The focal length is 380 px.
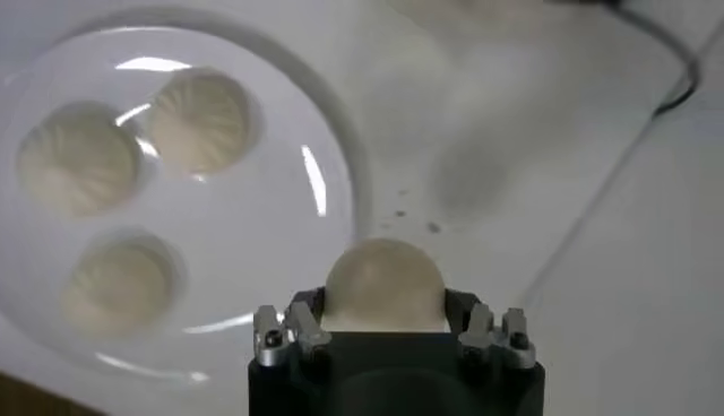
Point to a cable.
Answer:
(692, 77)

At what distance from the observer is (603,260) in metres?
0.455

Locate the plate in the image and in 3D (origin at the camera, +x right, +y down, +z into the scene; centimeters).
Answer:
(272, 214), at (-9.1, 0.2, 36.1)

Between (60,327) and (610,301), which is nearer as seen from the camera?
(60,327)

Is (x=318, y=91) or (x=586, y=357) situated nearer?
(x=318, y=91)

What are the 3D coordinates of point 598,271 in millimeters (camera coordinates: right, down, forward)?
(286, 73, 457)

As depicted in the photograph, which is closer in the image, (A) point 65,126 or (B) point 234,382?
(A) point 65,126

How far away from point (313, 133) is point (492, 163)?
7.69 inches

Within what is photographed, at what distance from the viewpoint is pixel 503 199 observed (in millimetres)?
414

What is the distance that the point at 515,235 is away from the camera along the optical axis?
425 millimetres

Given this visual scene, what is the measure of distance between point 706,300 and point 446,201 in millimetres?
403

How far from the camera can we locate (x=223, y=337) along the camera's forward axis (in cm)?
37.6

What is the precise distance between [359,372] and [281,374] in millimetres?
29

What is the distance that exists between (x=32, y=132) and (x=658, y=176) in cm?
62.7

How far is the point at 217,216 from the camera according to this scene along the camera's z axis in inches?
13.91

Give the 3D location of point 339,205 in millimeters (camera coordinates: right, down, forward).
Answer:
(-25, -7, 359)

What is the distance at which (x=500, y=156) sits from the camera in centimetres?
40.4

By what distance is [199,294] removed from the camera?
0.364m

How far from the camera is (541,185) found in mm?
420
